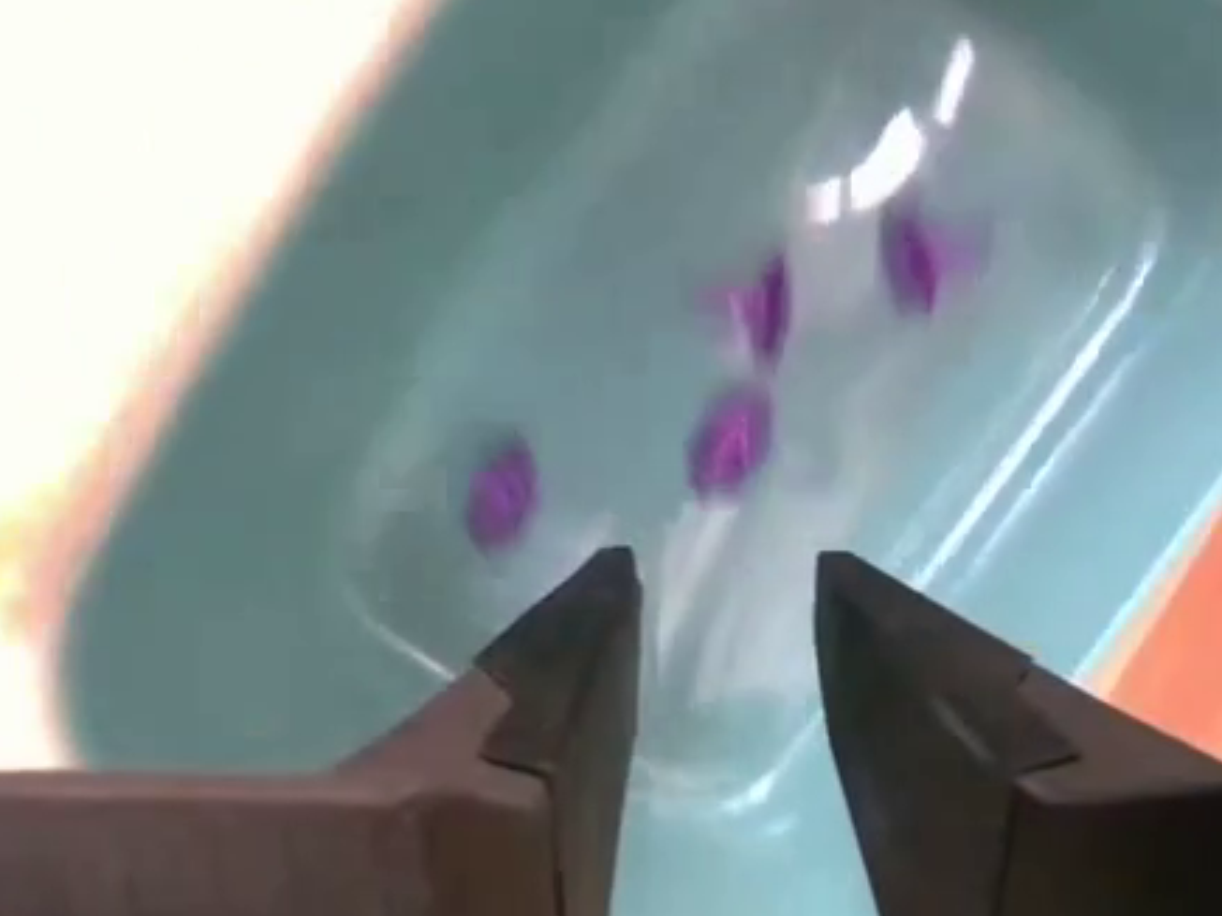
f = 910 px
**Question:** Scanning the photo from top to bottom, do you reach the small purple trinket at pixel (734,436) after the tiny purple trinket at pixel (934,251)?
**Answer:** Yes.

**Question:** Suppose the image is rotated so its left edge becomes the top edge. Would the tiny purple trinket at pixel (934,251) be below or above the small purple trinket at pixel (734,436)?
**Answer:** Below.

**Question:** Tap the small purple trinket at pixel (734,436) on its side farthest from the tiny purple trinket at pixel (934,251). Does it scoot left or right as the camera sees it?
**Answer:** Right.

